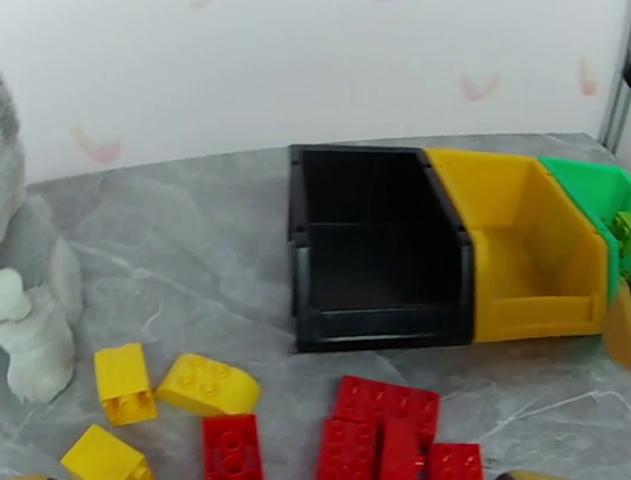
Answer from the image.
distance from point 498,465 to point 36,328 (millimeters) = 306
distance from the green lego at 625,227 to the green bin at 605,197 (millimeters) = 65
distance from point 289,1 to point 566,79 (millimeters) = 444
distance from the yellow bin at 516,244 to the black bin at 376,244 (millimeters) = 144
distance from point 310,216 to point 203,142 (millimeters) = 186
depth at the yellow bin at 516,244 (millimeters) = 452
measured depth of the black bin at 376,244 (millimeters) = 437
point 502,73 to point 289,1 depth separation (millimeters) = 126
